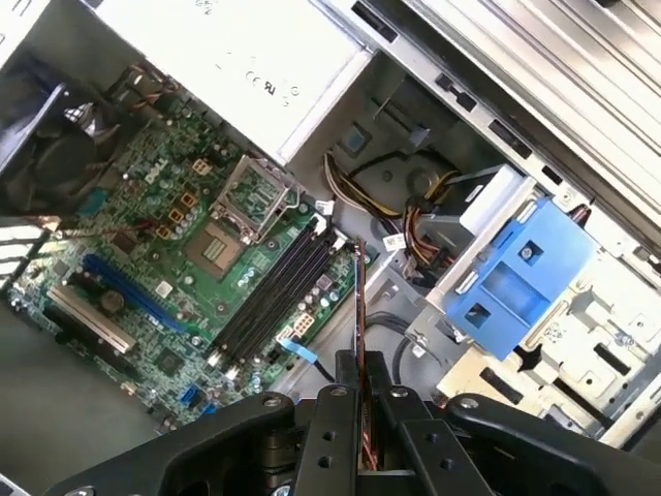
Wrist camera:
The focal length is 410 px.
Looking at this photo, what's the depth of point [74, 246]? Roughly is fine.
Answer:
Along the camera's viewing axis, point [74, 246] is 37 centimetres out.
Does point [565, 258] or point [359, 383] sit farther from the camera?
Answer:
Between point [565, 258] and point [359, 383], the greater distance from the camera belongs to point [565, 258].
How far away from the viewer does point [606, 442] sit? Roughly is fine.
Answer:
The camera sees point [606, 442] at a depth of 23 centimetres.
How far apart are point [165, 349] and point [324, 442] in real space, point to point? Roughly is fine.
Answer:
From point [165, 349] to point [324, 442] it is 33 centimetres.
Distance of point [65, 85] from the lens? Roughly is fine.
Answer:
The distance from the camera to point [65, 85] is 22 centimetres.
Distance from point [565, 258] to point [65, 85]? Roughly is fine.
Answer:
Measured point to point, point [65, 85] and point [565, 258] are 28 centimetres apart.
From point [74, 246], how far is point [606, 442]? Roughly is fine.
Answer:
Taking depth into account, point [74, 246] and point [606, 442] are 43 centimetres apart.
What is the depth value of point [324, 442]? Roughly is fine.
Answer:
The photo places point [324, 442] at a depth of 9 centimetres.
